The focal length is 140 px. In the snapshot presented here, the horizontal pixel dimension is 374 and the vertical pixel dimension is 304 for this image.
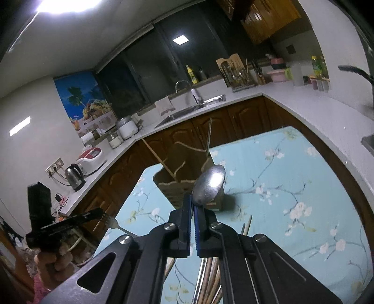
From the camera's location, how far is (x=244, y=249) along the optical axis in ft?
0.21

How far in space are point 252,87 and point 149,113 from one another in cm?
144.4

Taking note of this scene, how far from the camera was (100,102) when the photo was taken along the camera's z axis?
1924mm

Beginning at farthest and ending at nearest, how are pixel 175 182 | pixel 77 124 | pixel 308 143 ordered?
pixel 77 124 → pixel 308 143 → pixel 175 182

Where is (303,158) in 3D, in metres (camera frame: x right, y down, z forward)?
(0.350, -0.005, 0.340)

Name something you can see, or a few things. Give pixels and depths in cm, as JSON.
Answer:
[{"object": "spoon", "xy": [208, 186], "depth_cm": 10.5}, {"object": "wooden utensil holder", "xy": [173, 191], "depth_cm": 36.4}]

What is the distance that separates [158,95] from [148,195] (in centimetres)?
180.5

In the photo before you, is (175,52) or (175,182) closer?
(175,182)

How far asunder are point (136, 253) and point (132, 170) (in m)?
1.52

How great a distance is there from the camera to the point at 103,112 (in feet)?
6.49

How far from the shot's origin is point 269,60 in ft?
3.95

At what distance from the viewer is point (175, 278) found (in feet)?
0.77

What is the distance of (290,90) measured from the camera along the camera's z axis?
77.6 cm

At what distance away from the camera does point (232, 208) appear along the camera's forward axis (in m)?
0.34

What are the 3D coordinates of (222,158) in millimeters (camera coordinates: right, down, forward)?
(125, -5, 549)

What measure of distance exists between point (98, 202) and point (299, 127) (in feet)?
4.77

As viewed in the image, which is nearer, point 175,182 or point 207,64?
point 175,182

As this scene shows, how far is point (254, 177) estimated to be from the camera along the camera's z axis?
1.285ft
